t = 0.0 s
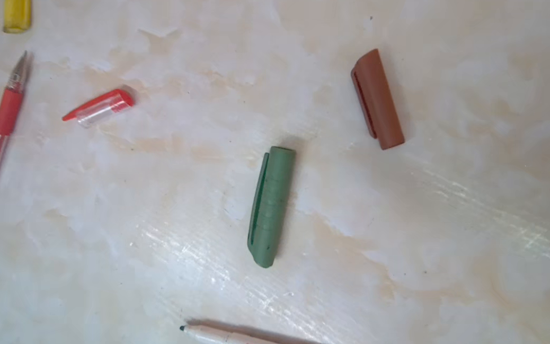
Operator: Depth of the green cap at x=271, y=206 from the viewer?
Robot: 7.1 inches
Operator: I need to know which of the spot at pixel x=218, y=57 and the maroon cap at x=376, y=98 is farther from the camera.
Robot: The spot at pixel x=218, y=57
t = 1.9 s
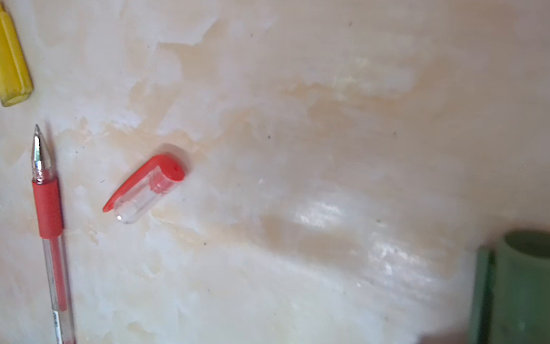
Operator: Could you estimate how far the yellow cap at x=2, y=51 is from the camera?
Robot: 5.8 inches
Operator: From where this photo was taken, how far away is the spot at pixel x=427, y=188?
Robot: 3.3 inches
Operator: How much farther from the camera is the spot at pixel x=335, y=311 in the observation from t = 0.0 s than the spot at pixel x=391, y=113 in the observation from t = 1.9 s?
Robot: 4.0 inches
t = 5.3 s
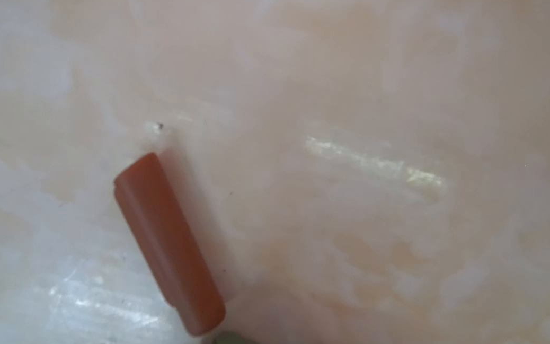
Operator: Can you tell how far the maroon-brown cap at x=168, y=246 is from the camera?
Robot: 3.4 inches
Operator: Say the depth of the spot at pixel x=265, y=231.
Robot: 3.7 inches
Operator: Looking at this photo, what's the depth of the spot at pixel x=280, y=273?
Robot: 3.7 inches
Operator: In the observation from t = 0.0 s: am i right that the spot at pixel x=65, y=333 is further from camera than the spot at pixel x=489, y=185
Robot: Yes
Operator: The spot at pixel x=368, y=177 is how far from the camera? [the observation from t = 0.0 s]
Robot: 7.0 inches
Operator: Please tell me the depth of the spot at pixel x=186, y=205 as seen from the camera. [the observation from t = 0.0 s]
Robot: 8.1 inches
